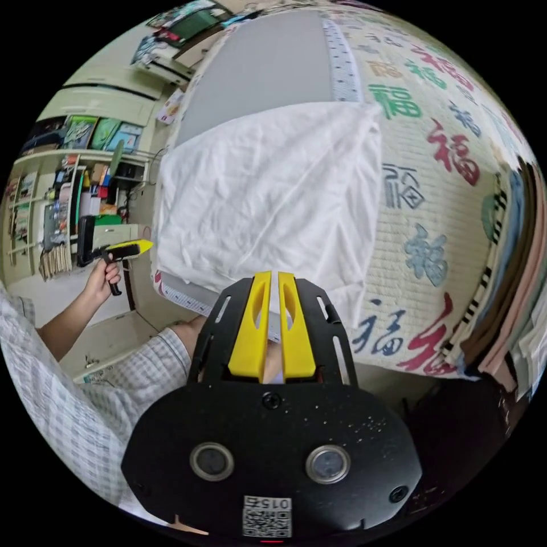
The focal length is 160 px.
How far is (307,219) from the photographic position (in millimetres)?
230

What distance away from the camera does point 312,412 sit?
41 millimetres

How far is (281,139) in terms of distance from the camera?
210 millimetres

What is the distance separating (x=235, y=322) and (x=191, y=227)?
31.1 centimetres

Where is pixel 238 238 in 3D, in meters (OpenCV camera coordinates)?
(-0.067, -0.070, 0.277)

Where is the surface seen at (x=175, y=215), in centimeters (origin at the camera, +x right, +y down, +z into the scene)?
(-24.1, -14.8, 32.5)

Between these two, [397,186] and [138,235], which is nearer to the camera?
[397,186]

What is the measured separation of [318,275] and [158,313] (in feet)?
6.619

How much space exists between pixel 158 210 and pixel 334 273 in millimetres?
523

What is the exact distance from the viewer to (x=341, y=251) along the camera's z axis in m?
0.225

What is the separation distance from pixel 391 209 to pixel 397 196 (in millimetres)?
24

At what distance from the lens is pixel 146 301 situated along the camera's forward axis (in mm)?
1675

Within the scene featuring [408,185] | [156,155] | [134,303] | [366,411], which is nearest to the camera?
[366,411]

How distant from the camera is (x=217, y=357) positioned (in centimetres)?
6.2

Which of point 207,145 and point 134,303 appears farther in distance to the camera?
point 134,303

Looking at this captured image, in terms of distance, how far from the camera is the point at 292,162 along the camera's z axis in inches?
8.44

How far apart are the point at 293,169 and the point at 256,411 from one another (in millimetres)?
278

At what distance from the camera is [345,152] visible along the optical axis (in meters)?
0.186

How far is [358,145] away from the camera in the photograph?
0.176 metres

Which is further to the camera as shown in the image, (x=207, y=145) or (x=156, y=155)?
(x=156, y=155)

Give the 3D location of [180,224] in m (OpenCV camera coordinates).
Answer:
(-0.219, -0.122, 0.322)

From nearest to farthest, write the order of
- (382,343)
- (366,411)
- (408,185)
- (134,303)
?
1. (366,411)
2. (408,185)
3. (382,343)
4. (134,303)
